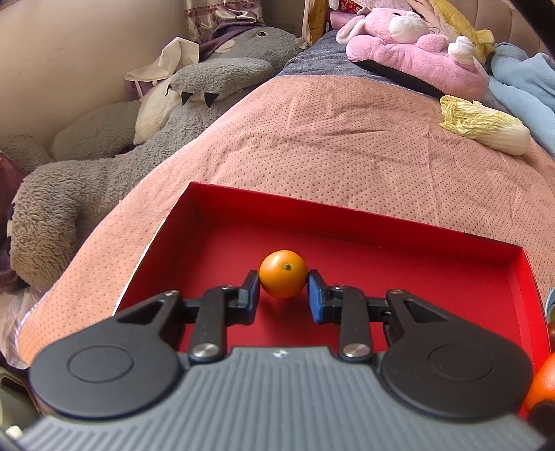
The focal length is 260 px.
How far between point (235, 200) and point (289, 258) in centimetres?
8.0

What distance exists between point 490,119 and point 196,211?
495mm

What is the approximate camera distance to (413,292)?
0.18m

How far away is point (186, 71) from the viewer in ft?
2.19

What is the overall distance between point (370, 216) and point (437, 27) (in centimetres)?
118.4

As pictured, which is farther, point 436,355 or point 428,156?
point 428,156

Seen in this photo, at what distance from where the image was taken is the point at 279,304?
0.17m

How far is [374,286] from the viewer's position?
0.598 feet

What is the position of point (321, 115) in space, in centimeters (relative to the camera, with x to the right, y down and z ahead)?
(5.6, -13.8, 34.3)

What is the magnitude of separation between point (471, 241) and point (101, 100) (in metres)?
1.23

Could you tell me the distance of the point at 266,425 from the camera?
0.122ft

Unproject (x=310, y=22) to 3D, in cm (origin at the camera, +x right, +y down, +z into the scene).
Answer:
(14.8, -96.9, 104.1)

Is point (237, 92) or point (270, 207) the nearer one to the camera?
point (270, 207)

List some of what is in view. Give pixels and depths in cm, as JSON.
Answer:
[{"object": "red tray", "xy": [399, 250], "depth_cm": 20.4}, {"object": "pink bedspread", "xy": [330, 139], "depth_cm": 30.6}]

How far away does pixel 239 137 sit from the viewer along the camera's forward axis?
0.983ft

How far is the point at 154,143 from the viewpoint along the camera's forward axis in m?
0.64

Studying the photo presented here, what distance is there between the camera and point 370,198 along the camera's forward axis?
0.25m
